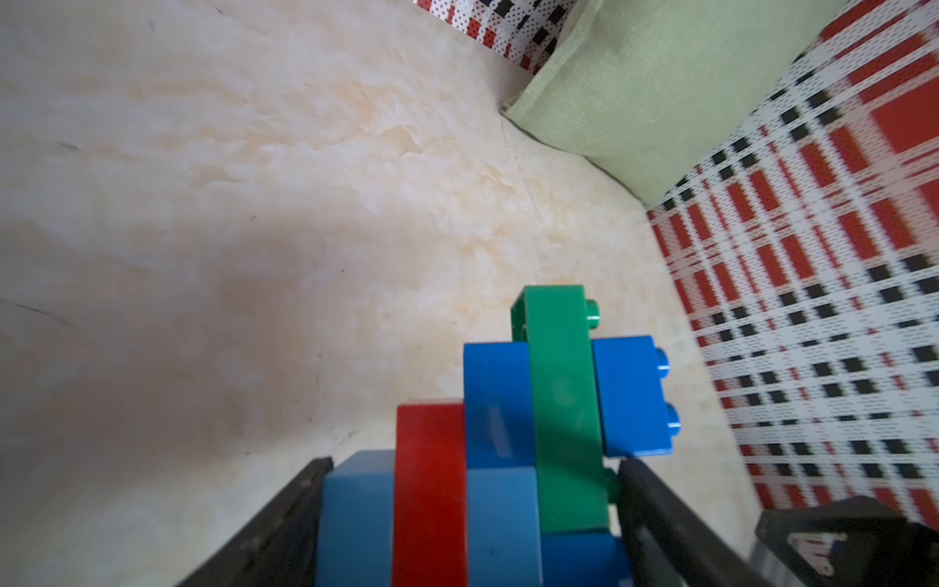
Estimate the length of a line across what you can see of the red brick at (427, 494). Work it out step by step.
Real span ~ 1.7 cm
Opposite edges: (394, 494), (466, 494)
Span in the image = 466 - 394 = 72 px
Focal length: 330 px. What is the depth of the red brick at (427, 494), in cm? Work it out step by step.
Distance = focal length * real span / span in the image = 330 * 1.7 / 72 = 7.8 cm
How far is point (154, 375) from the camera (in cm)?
15.0
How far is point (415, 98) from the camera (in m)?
0.32
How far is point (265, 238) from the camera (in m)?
0.20
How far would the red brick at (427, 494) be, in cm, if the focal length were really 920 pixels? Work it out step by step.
Distance = focal length * real span / span in the image = 920 * 1.7 / 72 = 21.7 cm
